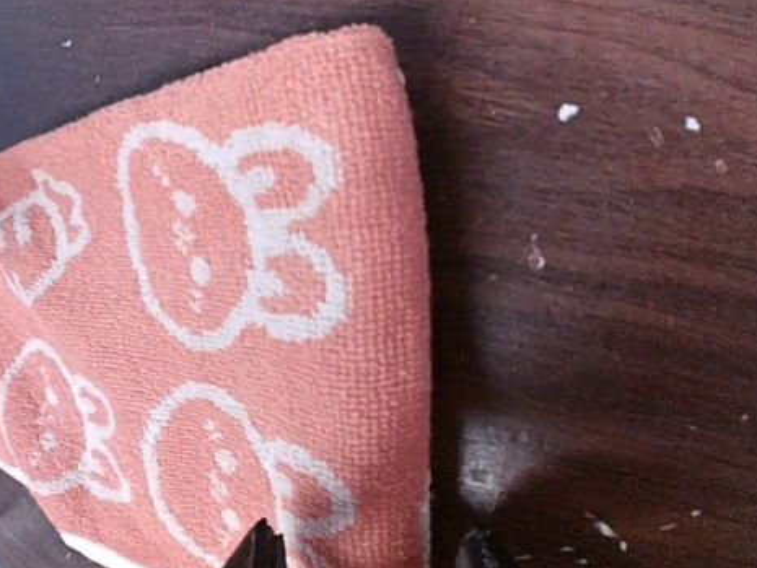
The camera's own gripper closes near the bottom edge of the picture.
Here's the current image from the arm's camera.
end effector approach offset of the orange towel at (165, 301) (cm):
4.3
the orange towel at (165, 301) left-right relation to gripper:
left
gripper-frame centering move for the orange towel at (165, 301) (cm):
4.6 to the left, 2.9 up
